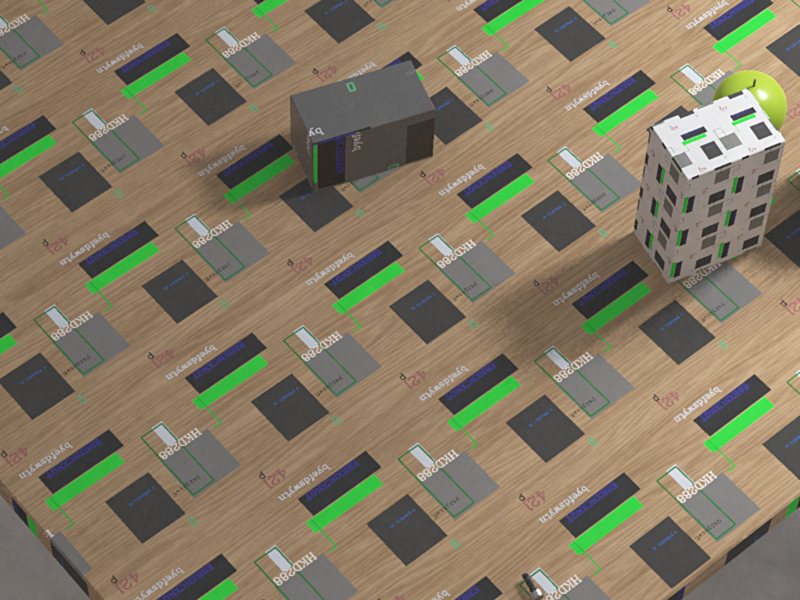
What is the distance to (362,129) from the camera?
2404 mm

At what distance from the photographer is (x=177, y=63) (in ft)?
8.32

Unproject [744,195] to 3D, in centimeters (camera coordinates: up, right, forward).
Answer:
(9.3, 30.7, 234.0)

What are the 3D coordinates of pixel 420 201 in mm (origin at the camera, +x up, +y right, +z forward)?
(92, 19, 2451)

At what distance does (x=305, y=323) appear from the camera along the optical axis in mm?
2372

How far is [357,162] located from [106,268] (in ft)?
0.83

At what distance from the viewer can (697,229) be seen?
7.706 feet

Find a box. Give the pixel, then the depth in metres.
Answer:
(707, 185), 2.295 metres

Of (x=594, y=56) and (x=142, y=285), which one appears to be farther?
(x=594, y=56)

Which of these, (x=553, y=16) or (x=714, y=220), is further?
(x=553, y=16)

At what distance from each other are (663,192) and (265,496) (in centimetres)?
44.4

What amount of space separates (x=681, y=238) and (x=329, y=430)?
0.36m

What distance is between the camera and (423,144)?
8.065ft

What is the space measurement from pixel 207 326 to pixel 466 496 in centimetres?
28.9

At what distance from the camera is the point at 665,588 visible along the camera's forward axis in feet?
7.32

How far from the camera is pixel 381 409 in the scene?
7.622 ft

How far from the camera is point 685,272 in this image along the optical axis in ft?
7.88

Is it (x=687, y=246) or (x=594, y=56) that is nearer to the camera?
(x=687, y=246)
